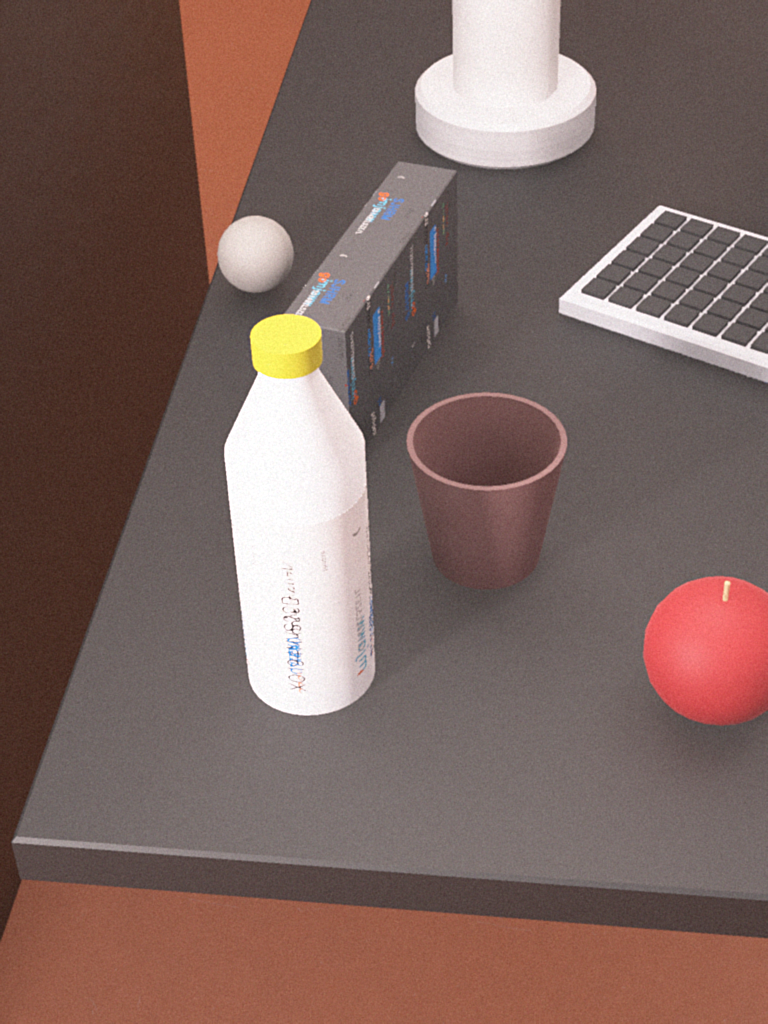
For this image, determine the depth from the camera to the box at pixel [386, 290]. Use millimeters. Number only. 1019
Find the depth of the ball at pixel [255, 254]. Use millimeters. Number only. 1139
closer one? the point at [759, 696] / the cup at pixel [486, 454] point at [759, 696]
